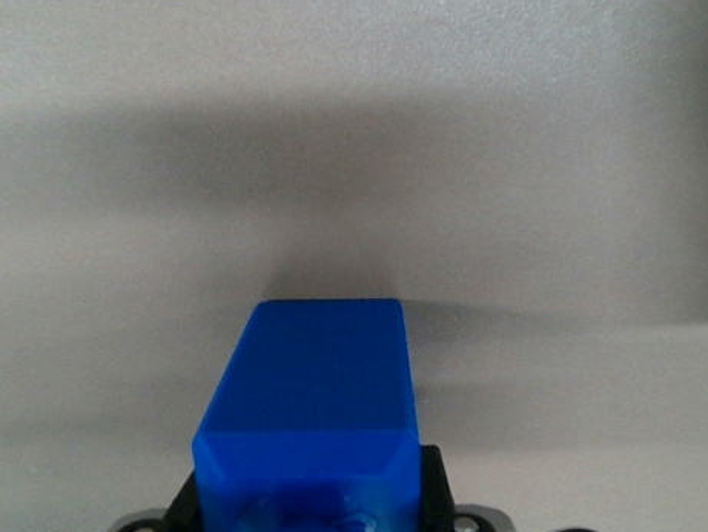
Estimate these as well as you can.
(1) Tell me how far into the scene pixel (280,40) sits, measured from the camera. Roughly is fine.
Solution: 16 cm
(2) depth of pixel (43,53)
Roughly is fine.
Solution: 16 cm
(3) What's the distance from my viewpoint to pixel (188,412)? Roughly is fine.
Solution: 20 cm
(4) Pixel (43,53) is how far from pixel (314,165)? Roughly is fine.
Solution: 8 cm
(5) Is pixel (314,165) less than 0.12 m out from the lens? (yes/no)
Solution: no
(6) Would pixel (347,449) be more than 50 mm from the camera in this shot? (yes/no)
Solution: yes
